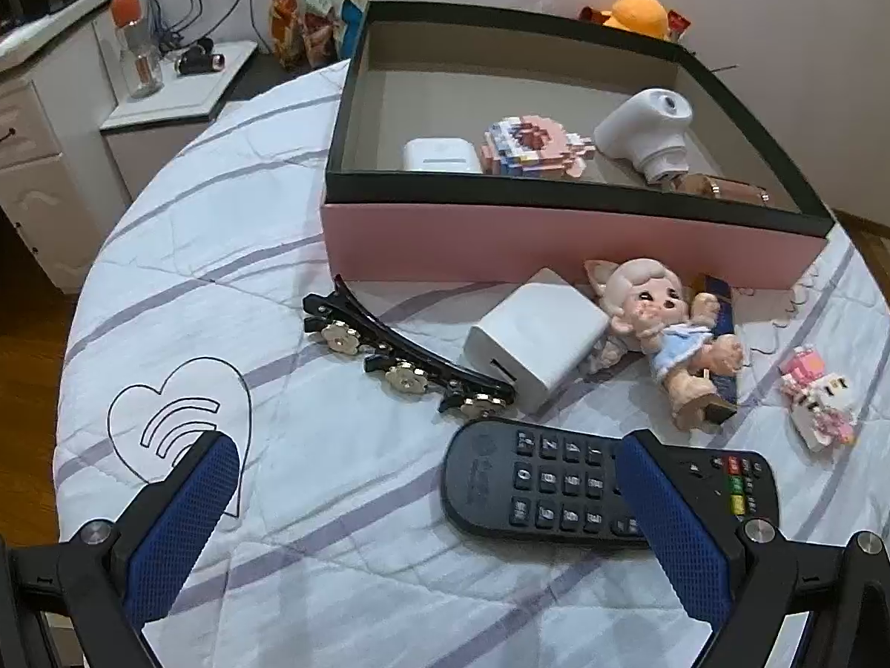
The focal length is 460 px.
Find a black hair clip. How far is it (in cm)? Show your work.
Pixel: (405, 352)
Endpoints: (305, 296), (499, 413)
Apparent span = sqrt((499 - 305)^2 + (413 - 296)^2) = 227 px
Physical span ≈ 9.1 cm
Distance from the camera = focal length * physical span / apparent span = 460 * 9.1 / 227 = 18.4 cm
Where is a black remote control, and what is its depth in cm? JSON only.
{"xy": [553, 490], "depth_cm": 14.1}
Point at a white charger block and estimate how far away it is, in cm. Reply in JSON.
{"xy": [535, 338], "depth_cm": 17.1}
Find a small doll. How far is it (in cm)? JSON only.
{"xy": [664, 326], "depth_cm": 16.4}
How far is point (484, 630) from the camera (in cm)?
12.0
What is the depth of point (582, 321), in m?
0.178
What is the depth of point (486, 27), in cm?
31.7
